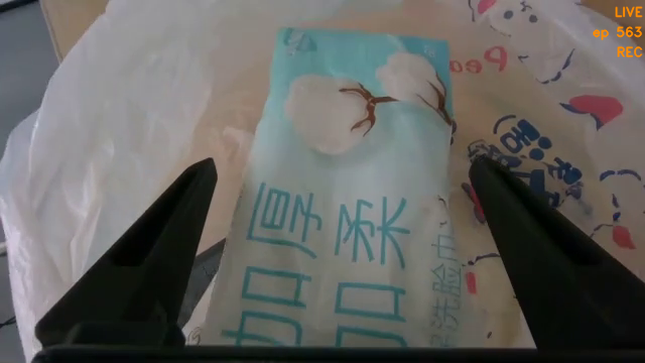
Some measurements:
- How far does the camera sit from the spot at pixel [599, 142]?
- 0.188 metres.
